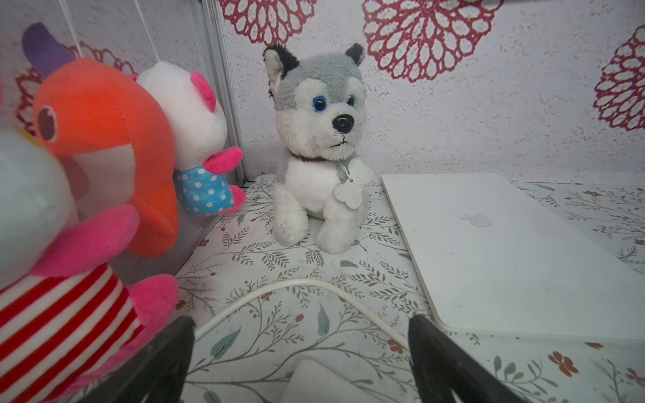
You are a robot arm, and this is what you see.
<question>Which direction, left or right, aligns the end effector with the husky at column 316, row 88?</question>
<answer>Right, as far as I can tell.</answer>
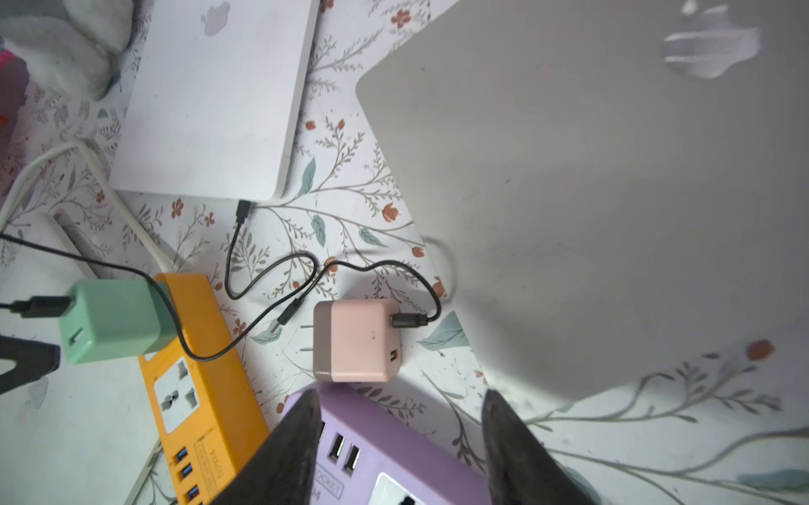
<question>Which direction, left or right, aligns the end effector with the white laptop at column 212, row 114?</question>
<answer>Left, as far as I can tell.</answer>
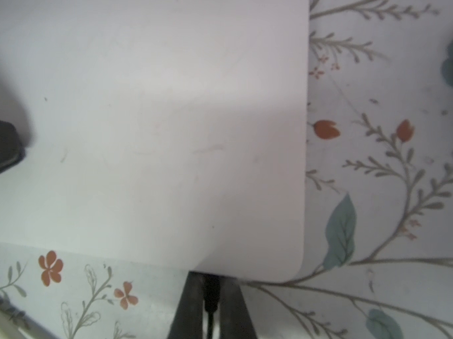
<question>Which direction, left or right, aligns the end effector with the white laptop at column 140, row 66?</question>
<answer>Left, as far as I can tell.</answer>
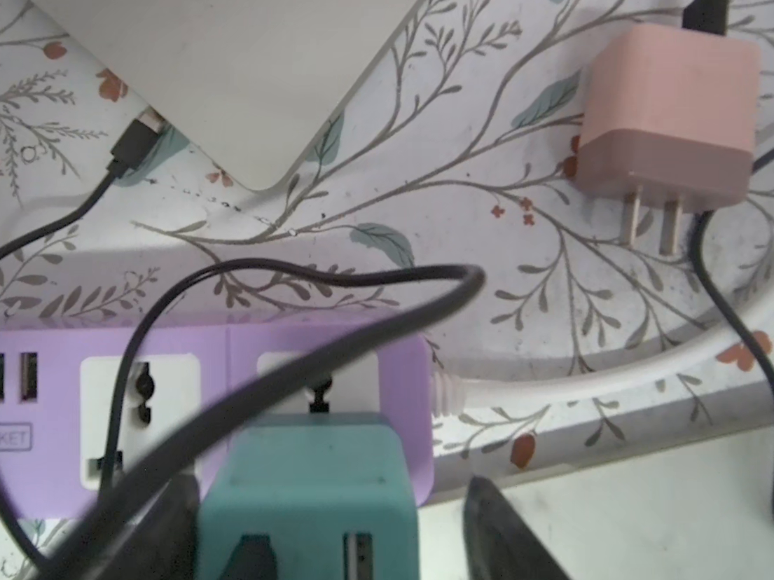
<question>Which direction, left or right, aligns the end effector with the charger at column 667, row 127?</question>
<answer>Right, as far as I can tell.</answer>
